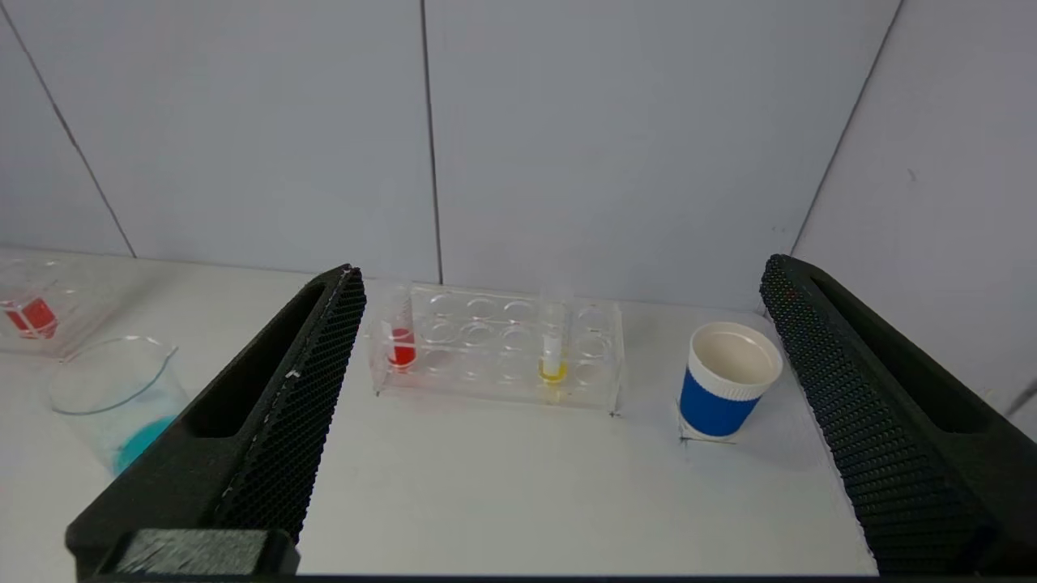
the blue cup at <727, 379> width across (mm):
67
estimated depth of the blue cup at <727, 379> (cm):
42.8
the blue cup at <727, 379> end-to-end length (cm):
10.7
